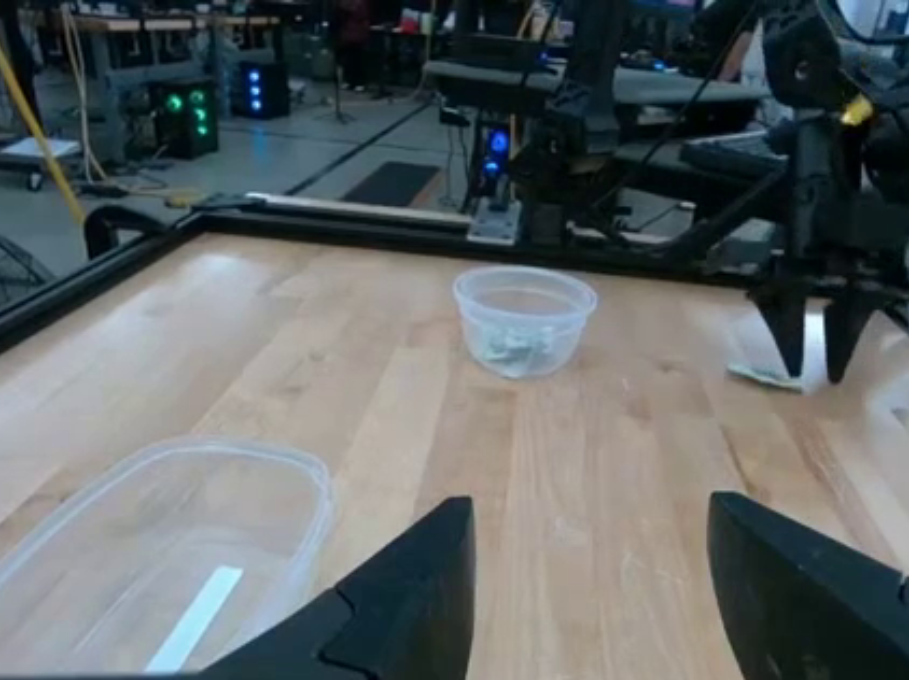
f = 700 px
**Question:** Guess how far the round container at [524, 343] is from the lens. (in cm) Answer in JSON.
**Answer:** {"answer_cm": 50.2}

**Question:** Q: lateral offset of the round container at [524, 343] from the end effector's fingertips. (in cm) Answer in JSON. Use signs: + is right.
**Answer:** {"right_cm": -1.1}

